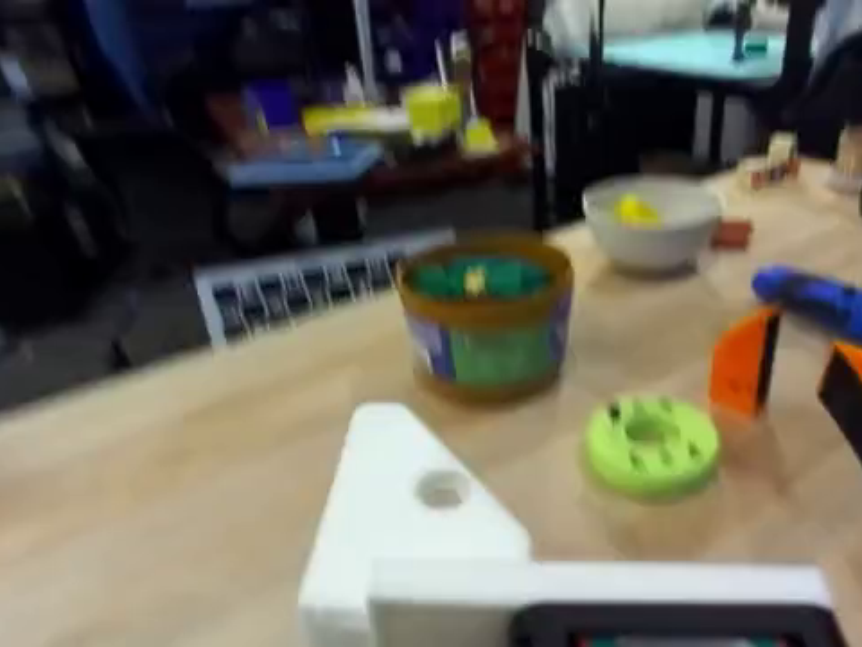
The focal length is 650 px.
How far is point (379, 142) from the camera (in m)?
1.70
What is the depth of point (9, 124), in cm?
299.6
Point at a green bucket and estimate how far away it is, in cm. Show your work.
Position in the image: (489, 324)
Edge pixels: (412, 340), (571, 295)
Apparent span = √((571 − 412)² + (340 − 295)²) = 165 px
Physical span ≈ 12.5 cm
Depth = focal length × physical span / apparent span = 650 × 12.5 / 165 = 49.2 cm
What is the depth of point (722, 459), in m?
0.45
